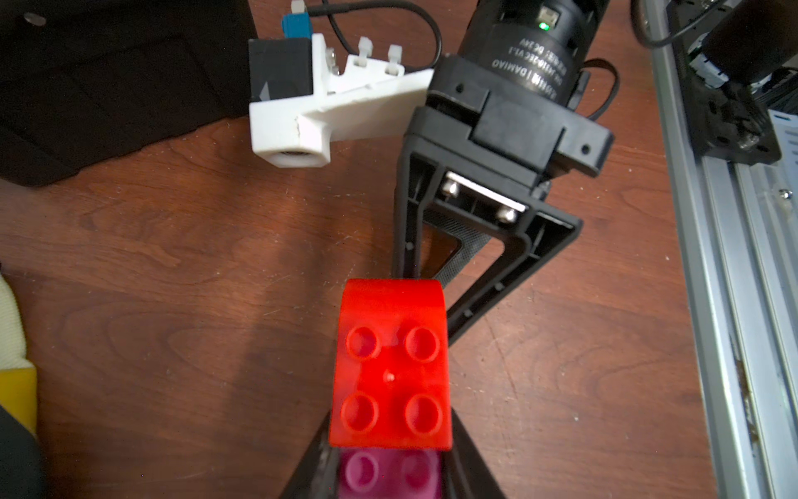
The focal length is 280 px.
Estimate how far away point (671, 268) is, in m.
0.213
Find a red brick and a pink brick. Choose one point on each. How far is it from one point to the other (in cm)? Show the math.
Red brick: at (391, 367), depth ≈ 7.2 cm
Pink brick: at (389, 475), depth ≈ 7.0 cm
Offset across the image ≈ 2.4 cm
Depth offset = 7.2 - 7.0 = 0.2 cm
Straight-line distance = √(offset across the image² + depth offset²) = √(2.4² + 0.2²) = 2.4 cm
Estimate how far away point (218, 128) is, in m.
0.222
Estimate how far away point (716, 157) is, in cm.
25.3
